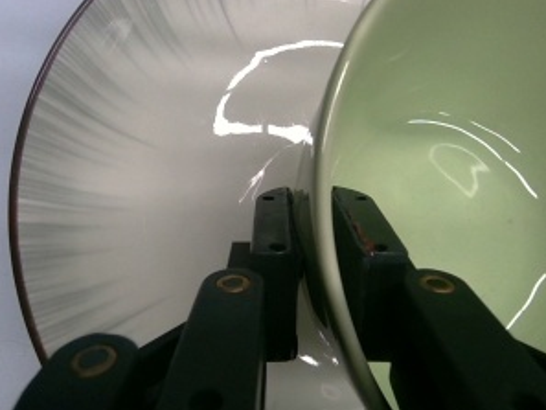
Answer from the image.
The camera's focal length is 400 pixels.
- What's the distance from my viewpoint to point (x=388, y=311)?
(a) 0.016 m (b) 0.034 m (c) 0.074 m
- c
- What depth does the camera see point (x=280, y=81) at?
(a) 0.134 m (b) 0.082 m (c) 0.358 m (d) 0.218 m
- a
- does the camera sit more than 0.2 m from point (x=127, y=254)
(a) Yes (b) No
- b
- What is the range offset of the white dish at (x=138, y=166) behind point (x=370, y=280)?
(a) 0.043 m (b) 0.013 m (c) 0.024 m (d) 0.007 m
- a
